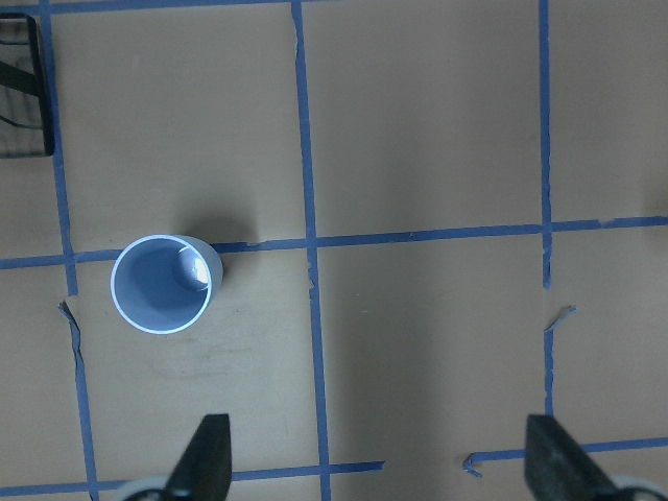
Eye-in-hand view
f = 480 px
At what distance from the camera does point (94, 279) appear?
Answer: about 0.482 m
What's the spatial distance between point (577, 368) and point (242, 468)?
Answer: about 0.364 m
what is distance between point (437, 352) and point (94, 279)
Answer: about 0.354 m
